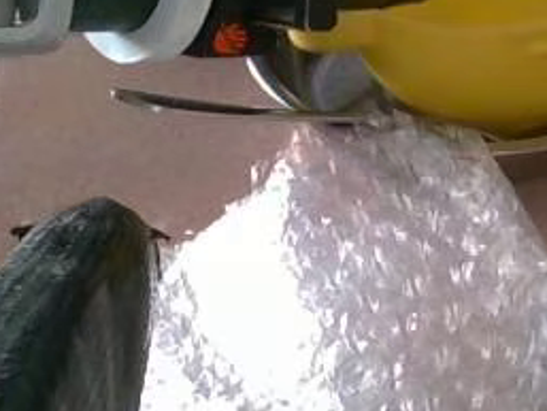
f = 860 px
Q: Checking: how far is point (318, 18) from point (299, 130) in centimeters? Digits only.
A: 4.9
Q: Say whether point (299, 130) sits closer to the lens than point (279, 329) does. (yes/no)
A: no
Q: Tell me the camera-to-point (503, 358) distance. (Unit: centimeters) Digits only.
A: 17.7
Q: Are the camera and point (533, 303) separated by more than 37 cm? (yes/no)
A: no
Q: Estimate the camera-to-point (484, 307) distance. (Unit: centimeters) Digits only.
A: 18.7
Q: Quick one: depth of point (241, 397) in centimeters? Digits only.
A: 19.1
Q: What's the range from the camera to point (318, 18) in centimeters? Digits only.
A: 24.4
